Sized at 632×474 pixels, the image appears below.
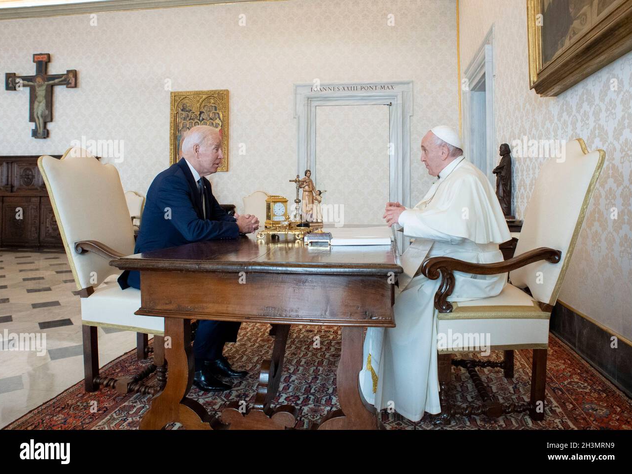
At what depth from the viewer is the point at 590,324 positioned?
2.92 m

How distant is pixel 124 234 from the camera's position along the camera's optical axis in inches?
111

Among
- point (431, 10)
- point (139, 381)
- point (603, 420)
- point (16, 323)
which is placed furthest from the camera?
point (431, 10)

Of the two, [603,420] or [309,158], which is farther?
[309,158]

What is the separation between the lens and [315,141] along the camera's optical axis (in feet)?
25.5

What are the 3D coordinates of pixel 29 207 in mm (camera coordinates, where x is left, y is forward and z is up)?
(5453, 8469, 553)

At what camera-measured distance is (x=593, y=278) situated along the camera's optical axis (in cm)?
299

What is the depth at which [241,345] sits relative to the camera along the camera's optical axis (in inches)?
133

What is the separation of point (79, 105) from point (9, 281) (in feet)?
13.9

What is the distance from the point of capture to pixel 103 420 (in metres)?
2.13

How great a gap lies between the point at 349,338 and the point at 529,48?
10.5 ft

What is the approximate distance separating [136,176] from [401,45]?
531cm

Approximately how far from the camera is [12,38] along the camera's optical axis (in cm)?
875

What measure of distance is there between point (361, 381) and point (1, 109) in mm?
9871

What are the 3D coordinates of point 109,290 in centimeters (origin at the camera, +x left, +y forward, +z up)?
(112, 242, -29)

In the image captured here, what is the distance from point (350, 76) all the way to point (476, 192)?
594cm

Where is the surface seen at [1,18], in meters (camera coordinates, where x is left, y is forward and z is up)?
(6.21, 8.78, 4.31)

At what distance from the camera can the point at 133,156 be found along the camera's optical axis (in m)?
8.30

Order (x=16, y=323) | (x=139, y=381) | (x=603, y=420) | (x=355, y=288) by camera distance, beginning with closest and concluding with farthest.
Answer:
(x=355, y=288), (x=603, y=420), (x=139, y=381), (x=16, y=323)

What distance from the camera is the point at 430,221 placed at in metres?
2.14

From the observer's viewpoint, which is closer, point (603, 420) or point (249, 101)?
point (603, 420)

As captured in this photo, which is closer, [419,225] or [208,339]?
[419,225]

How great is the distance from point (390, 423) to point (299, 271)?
1.08m
